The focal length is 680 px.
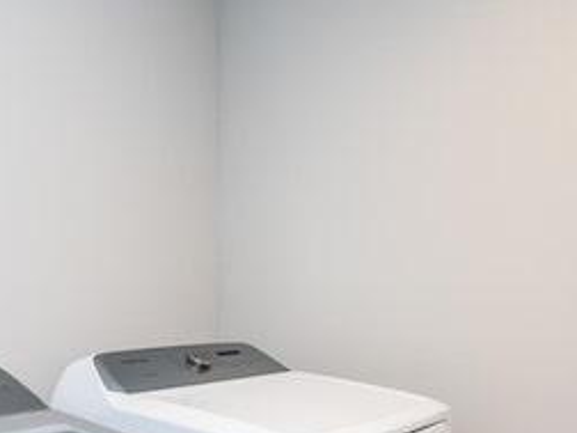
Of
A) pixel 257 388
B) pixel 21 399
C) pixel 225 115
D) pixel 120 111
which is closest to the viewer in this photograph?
pixel 21 399

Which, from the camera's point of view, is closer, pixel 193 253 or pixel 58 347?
pixel 58 347

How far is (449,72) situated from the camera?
2.09 meters

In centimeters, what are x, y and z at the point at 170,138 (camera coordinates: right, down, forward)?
(-39, -24, 229)

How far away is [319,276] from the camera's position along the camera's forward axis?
223 cm

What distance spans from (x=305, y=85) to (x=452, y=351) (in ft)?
3.29

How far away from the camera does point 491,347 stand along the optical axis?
75.0 inches

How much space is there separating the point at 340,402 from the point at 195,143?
45.6 inches

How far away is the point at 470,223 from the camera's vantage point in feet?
6.53

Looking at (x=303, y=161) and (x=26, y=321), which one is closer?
(x=26, y=321)

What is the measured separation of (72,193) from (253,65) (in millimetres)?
868

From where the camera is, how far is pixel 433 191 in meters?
2.06

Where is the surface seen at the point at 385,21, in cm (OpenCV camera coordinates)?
(30, -59, 222)

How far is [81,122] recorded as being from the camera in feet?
6.44

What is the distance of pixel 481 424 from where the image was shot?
1.89m

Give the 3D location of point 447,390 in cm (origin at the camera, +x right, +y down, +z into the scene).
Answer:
(47, 52, 195)

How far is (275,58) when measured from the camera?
2.43 metres

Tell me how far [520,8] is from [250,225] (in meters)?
1.06

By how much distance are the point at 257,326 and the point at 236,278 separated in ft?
0.63

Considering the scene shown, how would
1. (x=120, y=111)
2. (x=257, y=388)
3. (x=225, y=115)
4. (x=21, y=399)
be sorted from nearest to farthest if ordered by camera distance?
1. (x=21, y=399)
2. (x=257, y=388)
3. (x=120, y=111)
4. (x=225, y=115)

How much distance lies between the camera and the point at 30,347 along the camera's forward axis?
175 cm

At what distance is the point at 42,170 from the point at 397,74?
3.58ft

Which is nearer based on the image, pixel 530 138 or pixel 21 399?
pixel 21 399
